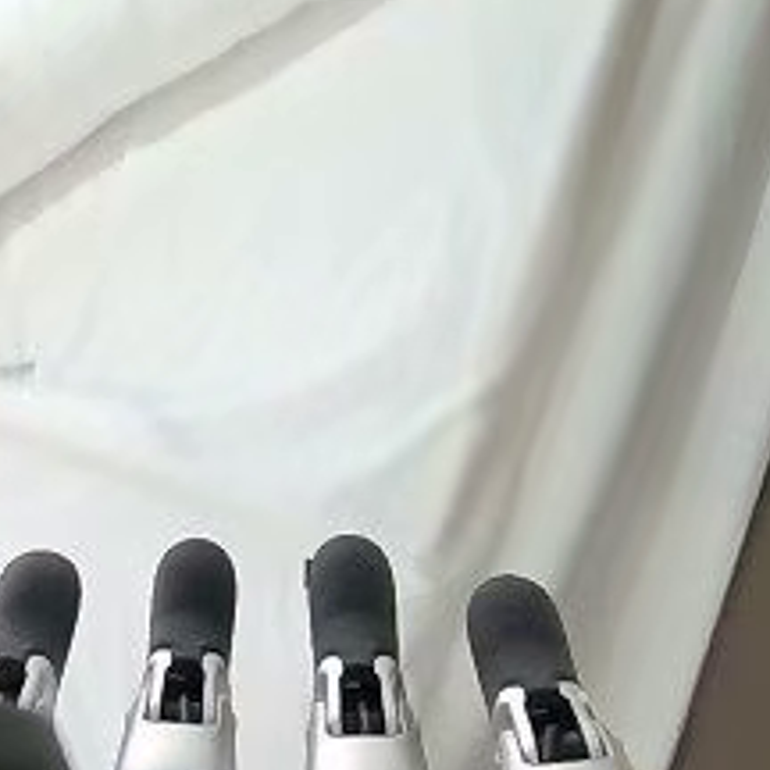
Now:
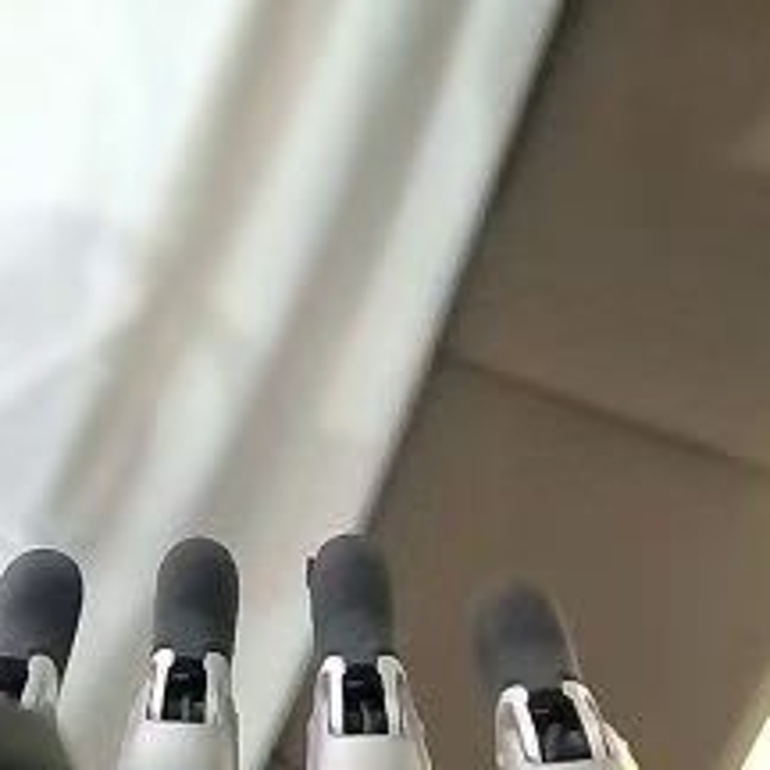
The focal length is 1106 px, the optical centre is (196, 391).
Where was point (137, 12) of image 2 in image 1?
[486, 112]
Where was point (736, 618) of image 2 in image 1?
out of view
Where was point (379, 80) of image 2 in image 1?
[718, 143]
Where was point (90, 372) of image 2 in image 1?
[468, 419]
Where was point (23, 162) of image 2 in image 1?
[389, 249]
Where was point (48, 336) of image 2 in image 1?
[425, 391]
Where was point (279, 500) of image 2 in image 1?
[651, 537]
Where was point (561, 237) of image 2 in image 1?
out of view
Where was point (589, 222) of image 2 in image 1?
out of view
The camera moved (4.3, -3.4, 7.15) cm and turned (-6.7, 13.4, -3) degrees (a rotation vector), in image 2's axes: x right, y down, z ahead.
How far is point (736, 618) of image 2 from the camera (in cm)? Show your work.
In image 1: out of view, so can't triangulate
Estimated depth ≈ 40.5 cm
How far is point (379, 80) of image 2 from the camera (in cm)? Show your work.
In image 1: (718, 143)
Lens distortion: too large to triangulate
Estimated depth ≈ 44.5 cm
